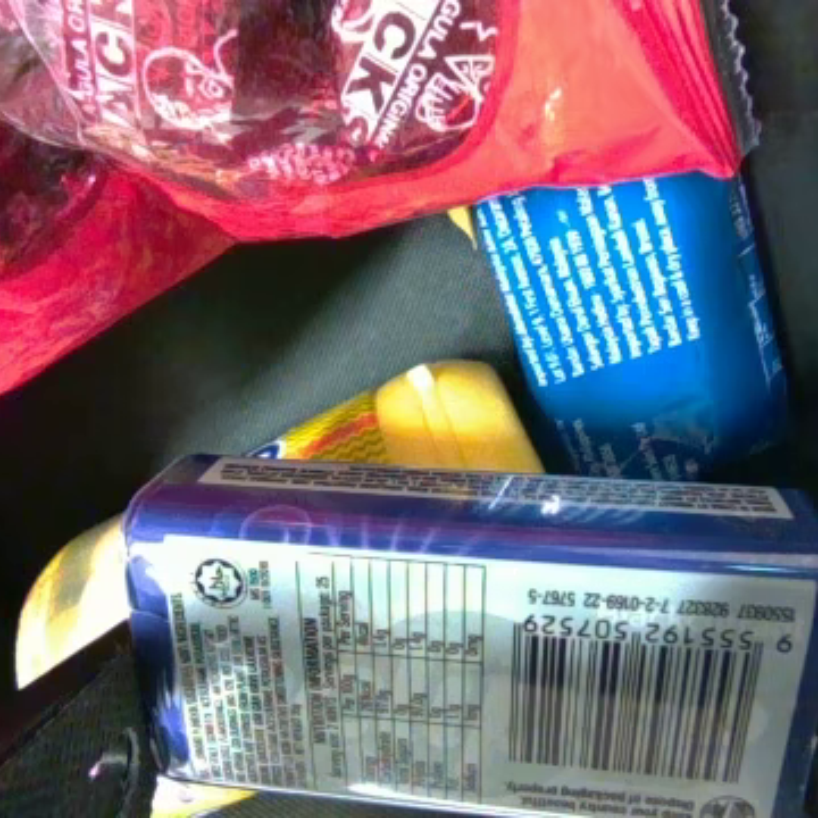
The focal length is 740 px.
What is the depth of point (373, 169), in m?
0.07
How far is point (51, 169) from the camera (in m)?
0.08
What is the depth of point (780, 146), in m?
0.11
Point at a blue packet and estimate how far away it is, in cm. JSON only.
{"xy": [623, 260], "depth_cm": 11.1}
